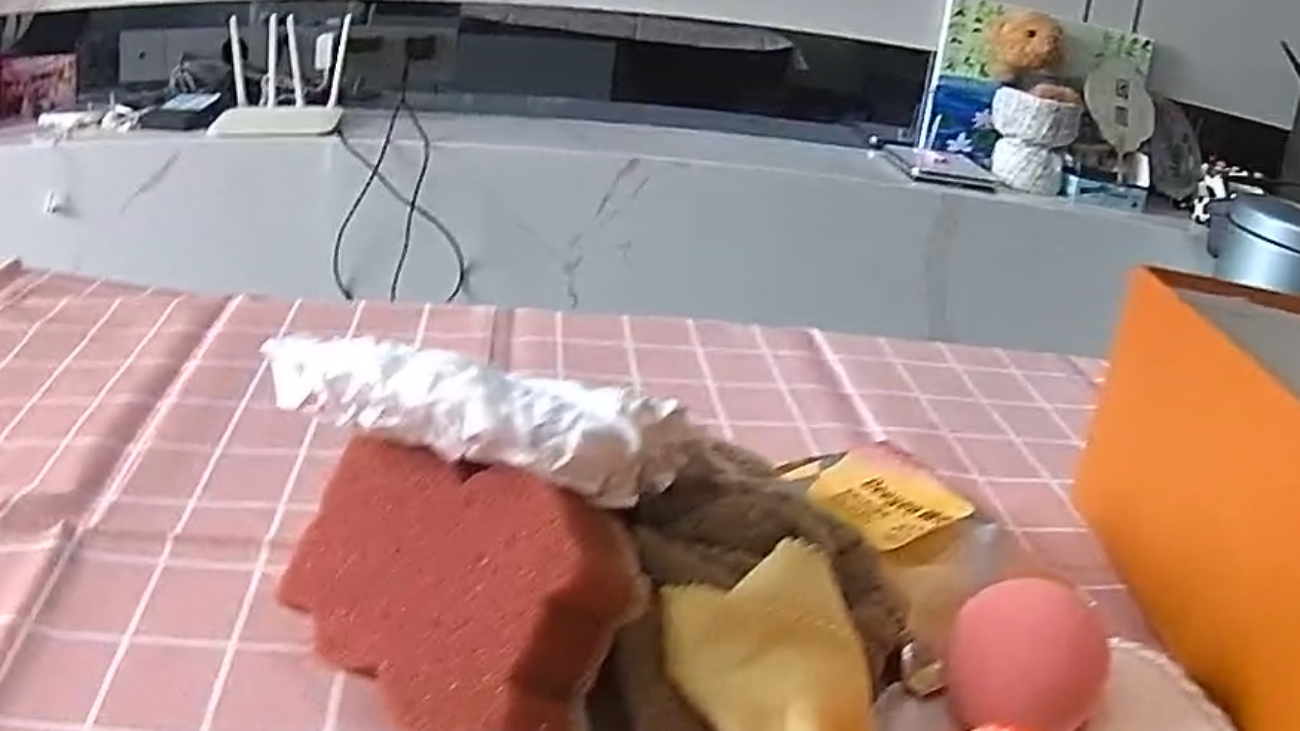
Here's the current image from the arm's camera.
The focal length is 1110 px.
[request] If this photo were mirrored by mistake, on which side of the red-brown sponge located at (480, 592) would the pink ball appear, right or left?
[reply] left
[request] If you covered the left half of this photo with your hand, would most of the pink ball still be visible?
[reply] yes
